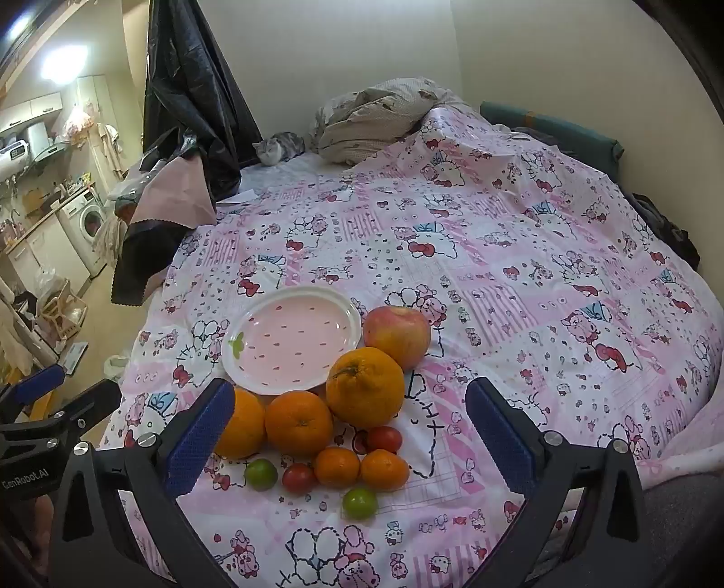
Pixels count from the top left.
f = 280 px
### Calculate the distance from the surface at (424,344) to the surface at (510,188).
about 53.3 cm

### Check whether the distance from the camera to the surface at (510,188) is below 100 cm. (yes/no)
yes

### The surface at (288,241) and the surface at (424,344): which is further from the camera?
the surface at (288,241)

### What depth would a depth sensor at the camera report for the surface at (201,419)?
about 8.1 cm

